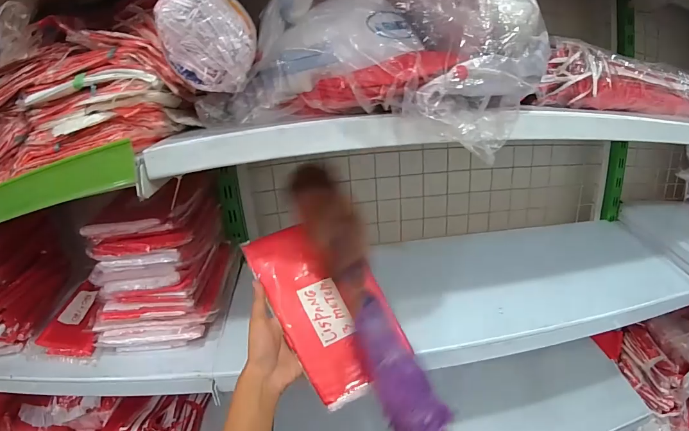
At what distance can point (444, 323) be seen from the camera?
548 millimetres

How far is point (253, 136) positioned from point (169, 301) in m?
0.304

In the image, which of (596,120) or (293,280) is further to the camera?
(293,280)

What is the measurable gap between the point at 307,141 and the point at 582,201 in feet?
2.536

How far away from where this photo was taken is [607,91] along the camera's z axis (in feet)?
1.338

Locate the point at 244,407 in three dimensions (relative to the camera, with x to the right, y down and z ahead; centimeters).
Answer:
(-11.1, 20.2, 37.9)

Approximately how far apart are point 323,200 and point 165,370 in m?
0.345

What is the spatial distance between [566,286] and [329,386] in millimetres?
431

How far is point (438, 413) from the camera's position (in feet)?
1.288

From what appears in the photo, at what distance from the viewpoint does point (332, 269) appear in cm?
46.4

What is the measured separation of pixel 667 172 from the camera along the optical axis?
833 mm

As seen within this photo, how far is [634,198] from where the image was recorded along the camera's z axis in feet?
2.899

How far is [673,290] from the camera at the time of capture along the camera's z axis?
1.735 ft

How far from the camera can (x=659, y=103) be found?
43.4 cm

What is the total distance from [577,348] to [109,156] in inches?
42.43

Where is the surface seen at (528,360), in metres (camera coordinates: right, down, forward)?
(0.464, 0.362, 0.874)

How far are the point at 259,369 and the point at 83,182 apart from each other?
28.4 centimetres

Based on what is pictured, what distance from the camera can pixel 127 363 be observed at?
1.672 feet

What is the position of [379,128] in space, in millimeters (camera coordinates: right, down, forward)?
(33, -83, 372)
